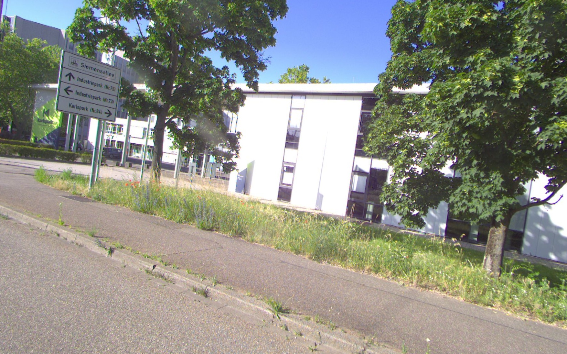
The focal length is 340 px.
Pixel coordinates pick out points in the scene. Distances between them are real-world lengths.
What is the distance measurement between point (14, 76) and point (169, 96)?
143 feet

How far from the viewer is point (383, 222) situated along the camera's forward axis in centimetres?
2077

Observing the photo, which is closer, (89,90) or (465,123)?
(465,123)

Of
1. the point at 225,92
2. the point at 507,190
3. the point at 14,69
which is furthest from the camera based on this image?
the point at 14,69

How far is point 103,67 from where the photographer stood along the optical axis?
11.3 metres

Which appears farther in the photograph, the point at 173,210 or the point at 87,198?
the point at 87,198

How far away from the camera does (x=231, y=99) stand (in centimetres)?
1260

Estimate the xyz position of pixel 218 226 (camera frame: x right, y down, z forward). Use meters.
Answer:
(-1.51, 1.11, 7.97)

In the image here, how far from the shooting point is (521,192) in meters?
8.99

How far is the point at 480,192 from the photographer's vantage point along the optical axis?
6168mm

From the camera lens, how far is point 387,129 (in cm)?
928

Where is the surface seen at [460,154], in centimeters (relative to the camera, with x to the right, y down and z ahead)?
(328, -40, 626)

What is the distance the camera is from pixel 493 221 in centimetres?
807

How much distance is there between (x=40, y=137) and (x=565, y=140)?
182 feet

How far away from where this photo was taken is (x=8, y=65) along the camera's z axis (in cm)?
4611

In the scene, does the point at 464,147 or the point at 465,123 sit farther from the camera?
the point at 464,147

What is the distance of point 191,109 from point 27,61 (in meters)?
46.7

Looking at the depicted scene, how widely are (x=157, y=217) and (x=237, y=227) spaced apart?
2375 millimetres

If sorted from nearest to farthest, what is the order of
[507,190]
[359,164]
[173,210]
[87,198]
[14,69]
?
1. [507,190]
2. [173,210]
3. [87,198]
4. [359,164]
5. [14,69]

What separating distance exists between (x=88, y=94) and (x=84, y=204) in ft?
12.4

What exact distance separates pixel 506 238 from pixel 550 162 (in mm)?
2826

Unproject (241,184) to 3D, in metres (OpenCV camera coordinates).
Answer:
(-3.28, 0.57, 26.26)

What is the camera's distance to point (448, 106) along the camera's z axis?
16.8ft
